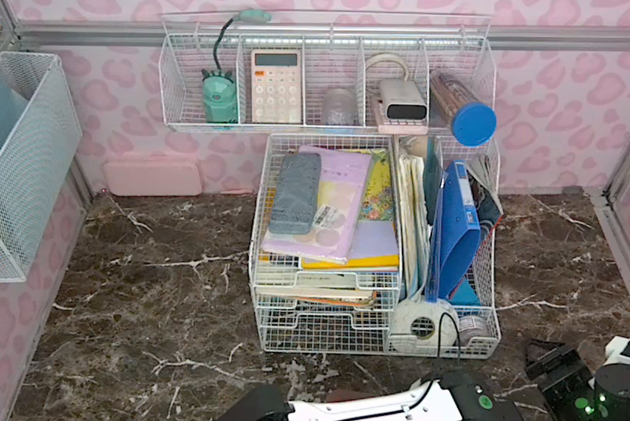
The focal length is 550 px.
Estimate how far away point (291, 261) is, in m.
0.854
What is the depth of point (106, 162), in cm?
119.0
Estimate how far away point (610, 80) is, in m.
1.058
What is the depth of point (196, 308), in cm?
105.4
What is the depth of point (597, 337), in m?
1.003
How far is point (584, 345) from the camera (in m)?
0.989
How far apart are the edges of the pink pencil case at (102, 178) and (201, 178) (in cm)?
21.6
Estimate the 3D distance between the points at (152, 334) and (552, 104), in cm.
89.2
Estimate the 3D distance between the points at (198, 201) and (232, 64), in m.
0.409
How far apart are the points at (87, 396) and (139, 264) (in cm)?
28.4
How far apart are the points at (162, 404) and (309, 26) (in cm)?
69.5
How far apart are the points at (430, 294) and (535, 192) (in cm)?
48.1
